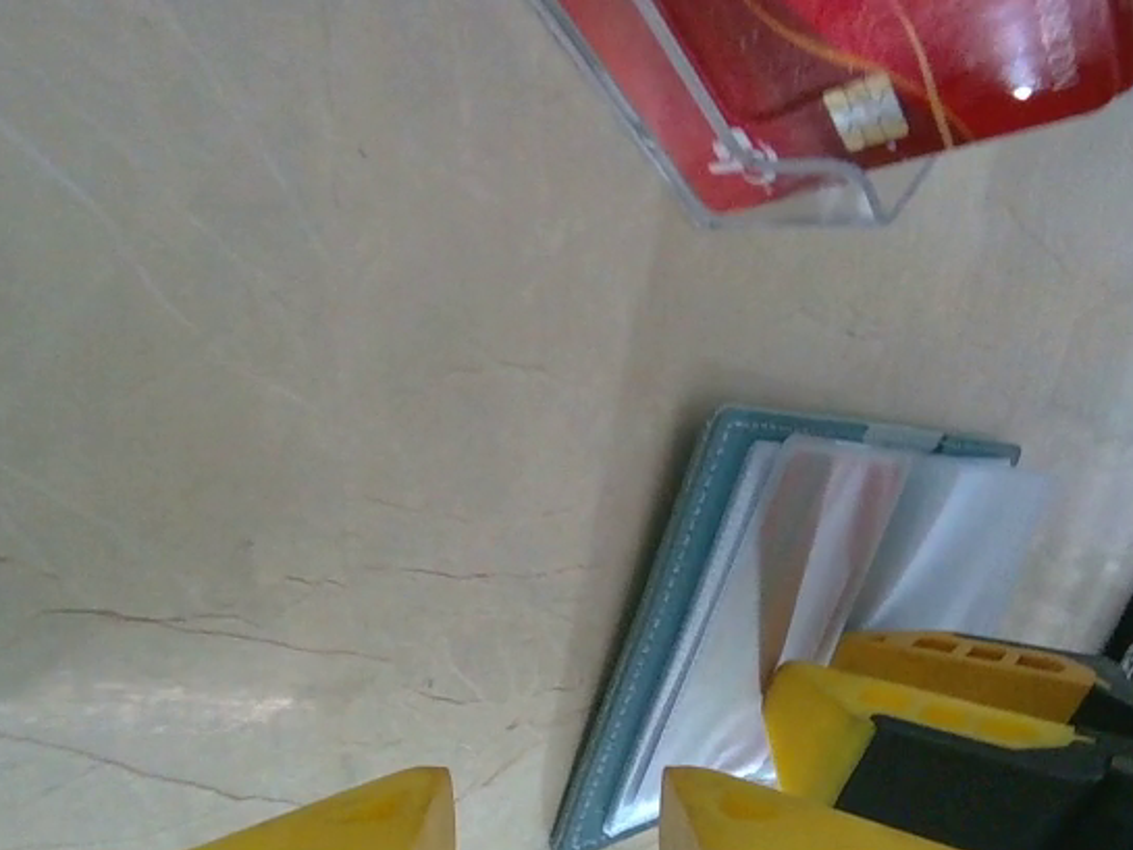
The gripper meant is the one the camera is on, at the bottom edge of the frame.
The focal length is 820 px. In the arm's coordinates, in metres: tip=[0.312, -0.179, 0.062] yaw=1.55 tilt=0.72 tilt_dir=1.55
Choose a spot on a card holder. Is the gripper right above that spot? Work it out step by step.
Card holder: at (655, 655)
Where the gripper would land: (362, 642)
Gap right in the picture ≈ 0.058 m
Gap up in the picture ≈ -0.026 m
Picture right, in the arm's axes = (cos(yaw), sin(yaw)) = (cos(1.55), sin(1.55)) = (0.021, 1.000)
Picture up, in the arm's axes = (-sin(yaw), cos(yaw)) = (-1.000, 0.021)
Move = gap right × picture right + gap up × picture up = 0.058 × (0.021, 1.000) + (-0.026) × (-1.000, 0.021) = (0.027, 0.057) m
New position = tip + move = (0.312, -0.179) + (0.027, 0.057) = (0.339, -0.122) m
Distance to move = √(0.027² + 0.057²) = 0.063 m
Lined up (within 0.02 m)? 0.063 ≥ 0.02, so no
